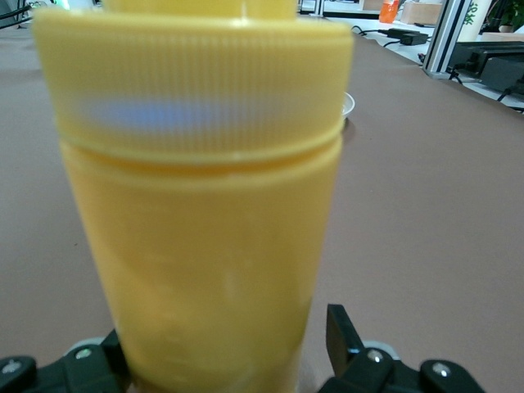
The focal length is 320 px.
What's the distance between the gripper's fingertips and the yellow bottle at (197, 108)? Approximately 12.3 cm
